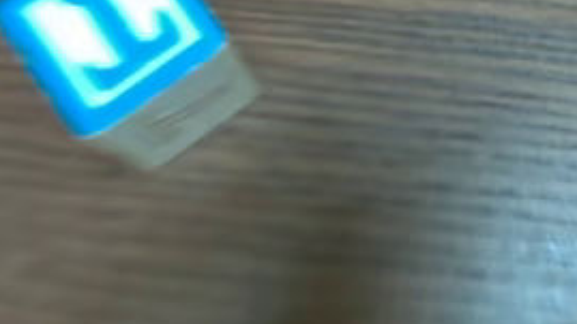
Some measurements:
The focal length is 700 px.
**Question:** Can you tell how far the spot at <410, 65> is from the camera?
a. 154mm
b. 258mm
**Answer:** a. 154mm

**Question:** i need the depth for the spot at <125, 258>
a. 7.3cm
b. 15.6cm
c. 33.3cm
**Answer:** b. 15.6cm

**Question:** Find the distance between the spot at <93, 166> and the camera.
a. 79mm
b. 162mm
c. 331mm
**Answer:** b. 162mm

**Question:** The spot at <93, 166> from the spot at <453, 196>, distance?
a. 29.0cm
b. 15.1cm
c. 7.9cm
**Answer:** c. 7.9cm

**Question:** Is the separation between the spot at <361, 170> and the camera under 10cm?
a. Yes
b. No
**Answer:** b. No

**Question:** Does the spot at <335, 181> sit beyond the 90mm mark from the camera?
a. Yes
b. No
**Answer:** a. Yes

